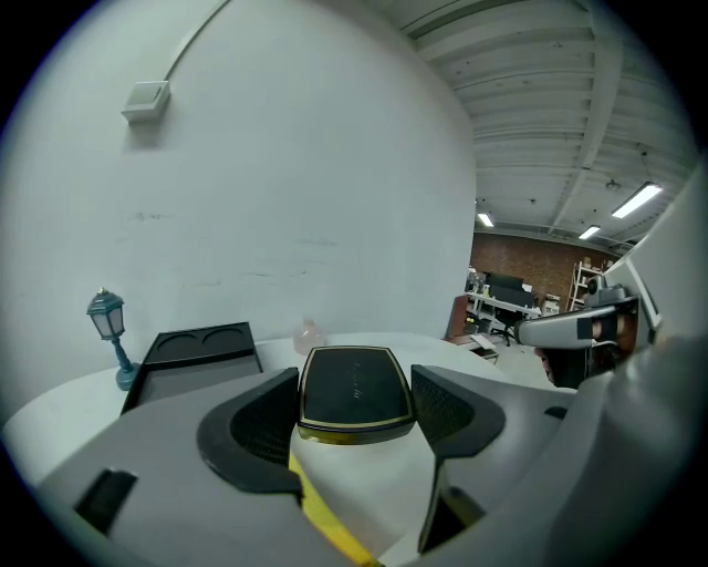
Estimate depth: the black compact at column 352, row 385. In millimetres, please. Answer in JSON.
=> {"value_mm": 96}
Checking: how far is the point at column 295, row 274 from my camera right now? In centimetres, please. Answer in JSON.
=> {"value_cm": 43.3}
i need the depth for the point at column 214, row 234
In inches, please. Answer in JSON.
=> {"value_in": 11.4}
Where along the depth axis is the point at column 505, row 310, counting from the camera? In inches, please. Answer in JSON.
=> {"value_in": 104.0}
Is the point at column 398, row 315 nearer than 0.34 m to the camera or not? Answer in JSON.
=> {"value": false}
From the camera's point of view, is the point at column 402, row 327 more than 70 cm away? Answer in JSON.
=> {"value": true}
